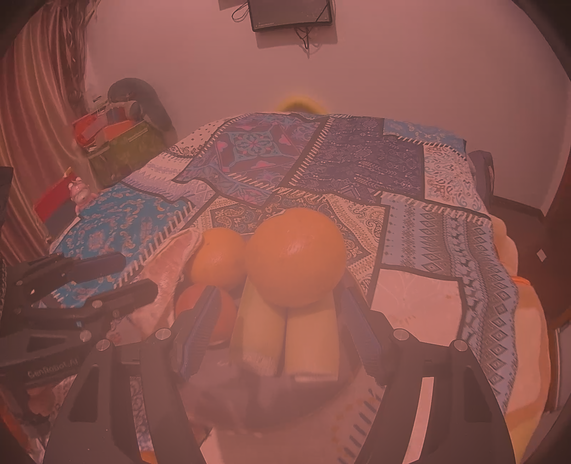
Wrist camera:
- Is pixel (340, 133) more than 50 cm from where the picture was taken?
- no
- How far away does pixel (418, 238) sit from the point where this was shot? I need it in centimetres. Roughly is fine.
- ~23 cm
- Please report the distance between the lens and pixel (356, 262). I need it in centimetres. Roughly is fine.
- ~22 cm
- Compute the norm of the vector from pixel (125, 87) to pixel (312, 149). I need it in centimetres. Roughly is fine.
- ~146 cm
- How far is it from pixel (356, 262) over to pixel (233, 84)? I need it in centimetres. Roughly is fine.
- ~125 cm
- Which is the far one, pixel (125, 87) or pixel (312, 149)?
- pixel (125, 87)
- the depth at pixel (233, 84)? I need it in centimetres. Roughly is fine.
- ~102 cm
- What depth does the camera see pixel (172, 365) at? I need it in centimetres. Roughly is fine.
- ~6 cm
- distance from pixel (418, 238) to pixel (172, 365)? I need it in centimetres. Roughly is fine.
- ~27 cm
